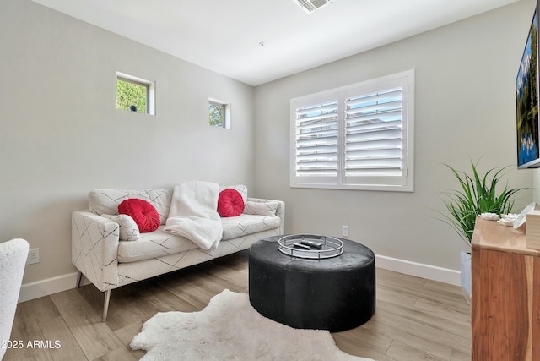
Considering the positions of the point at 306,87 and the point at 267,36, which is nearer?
the point at 267,36

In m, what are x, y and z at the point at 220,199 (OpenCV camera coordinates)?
(-0.61, 0.24, 3.12)

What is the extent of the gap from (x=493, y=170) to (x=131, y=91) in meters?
3.65

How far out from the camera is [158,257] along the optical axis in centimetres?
207

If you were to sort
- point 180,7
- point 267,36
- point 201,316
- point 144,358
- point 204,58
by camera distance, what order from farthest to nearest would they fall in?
point 204,58, point 267,36, point 180,7, point 201,316, point 144,358

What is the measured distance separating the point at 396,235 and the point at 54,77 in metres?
3.62

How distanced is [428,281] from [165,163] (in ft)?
10.1

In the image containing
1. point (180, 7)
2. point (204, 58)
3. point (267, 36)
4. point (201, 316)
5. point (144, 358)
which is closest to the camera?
point (144, 358)

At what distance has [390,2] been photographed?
82.6 inches

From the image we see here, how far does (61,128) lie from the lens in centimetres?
224

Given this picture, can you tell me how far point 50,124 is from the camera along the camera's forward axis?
2182mm

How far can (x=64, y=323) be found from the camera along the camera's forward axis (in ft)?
5.69

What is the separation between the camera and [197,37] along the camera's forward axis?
8.68ft

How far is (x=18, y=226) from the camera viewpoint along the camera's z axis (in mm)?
2041

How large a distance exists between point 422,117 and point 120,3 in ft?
9.74

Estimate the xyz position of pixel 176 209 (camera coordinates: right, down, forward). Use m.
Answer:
(-1.01, 0.31, 2.72)

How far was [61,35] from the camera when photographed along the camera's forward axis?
7.36ft

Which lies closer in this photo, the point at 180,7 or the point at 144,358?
the point at 144,358

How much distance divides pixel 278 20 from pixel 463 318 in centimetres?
285

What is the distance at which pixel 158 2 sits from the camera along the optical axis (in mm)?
2100

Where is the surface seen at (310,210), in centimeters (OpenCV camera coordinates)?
(54, 41, 340)

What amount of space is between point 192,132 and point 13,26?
5.73 ft

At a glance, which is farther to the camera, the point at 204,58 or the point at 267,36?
the point at 204,58
